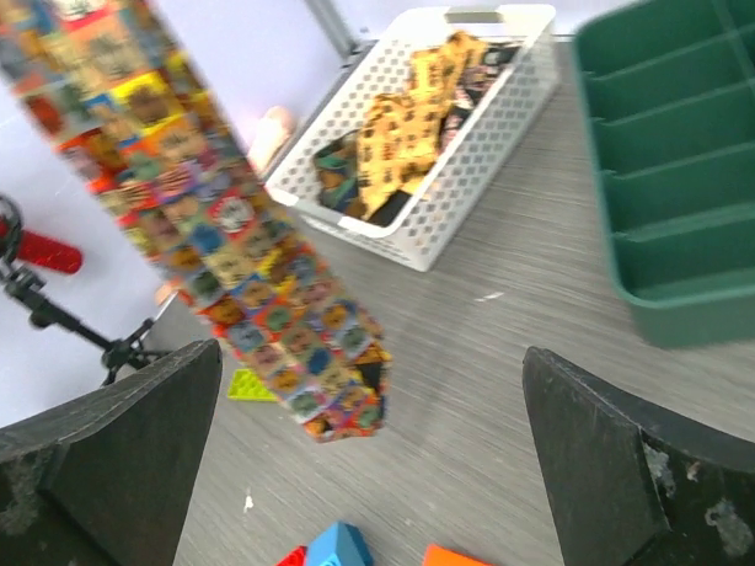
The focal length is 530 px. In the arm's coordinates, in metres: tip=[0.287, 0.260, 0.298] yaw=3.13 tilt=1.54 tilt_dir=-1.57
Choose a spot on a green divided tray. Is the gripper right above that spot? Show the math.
Green divided tray: at (745, 156)
Where the gripper would land: (576, 555)
Gap right in the image ≈ 0.182 m
Gap up in the image ≈ 0.228 m
Image right, in the arm's axes = (cos(yaw), sin(yaw)) = (cos(3.13), sin(3.13)) = (-1.000, 0.012)
Image up, in the arm's axes = (-sin(yaw), cos(yaw)) = (-0.012, -1.000)
Move = gap right · image right + gap up · image up = 0.182 · (-1.000, 0.012) + 0.228 · (-0.012, -1.000) = (-0.185, -0.226) m
New position = tip + move = (0.287, 0.260) + (-0.185, -0.226) = (0.102, 0.034) m
Distance to move = √((-0.185)² + (-0.226)²) = 0.292 m
Lined up (within 0.02 m)? 0.292 ≥ 0.02, so no
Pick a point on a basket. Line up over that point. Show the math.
Basket: at (412, 240)
Where the gripper would land: (576, 555)
Gap right in the image ≈ -0.077 m
Gap up in the image ≈ 0.265 m
Image right, in the arm's axes = (cos(yaw), sin(yaw)) = (cos(3.13), sin(3.13)) = (-1.000, 0.012)
Image up, in the arm's axes = (-sin(yaw), cos(yaw)) = (-0.012, -1.000)
Move = gap right · image right + gap up · image up = -0.077 · (-1.000, 0.012) + 0.265 · (-0.012, -1.000) = (0.074, -0.266) m
New position = tip + move = (0.287, 0.260) + (0.074, -0.266) = (0.361, -0.006) m
Distance to move = √(0.074² + (-0.266)²) = 0.276 m
Lined up already (within 0.02 m)? 0.276 ≥ 0.02, so no
